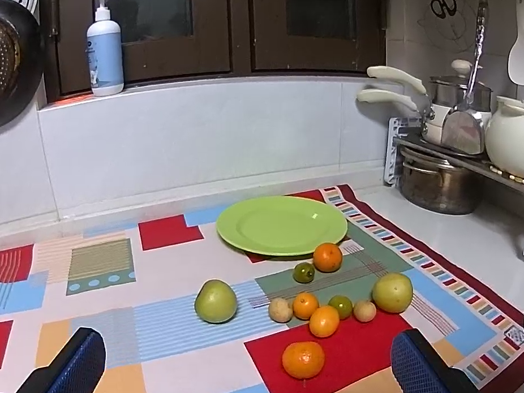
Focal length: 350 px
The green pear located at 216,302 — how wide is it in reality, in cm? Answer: 4.7 cm
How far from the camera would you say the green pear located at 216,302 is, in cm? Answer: 37.7 cm
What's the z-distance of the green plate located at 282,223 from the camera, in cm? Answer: 61.7 cm
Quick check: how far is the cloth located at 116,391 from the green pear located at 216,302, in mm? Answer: 146 mm
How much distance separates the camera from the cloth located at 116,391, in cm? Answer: 30.4 cm
